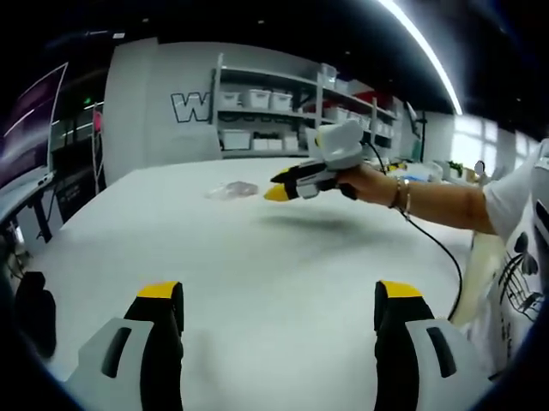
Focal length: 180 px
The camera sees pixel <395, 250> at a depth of 0.8 ft.
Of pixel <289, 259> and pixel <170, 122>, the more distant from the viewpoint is pixel <170, 122>.
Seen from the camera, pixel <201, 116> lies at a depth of 7.7 ft.
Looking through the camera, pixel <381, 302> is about 0.3 ft away.
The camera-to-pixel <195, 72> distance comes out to 6.6 ft.
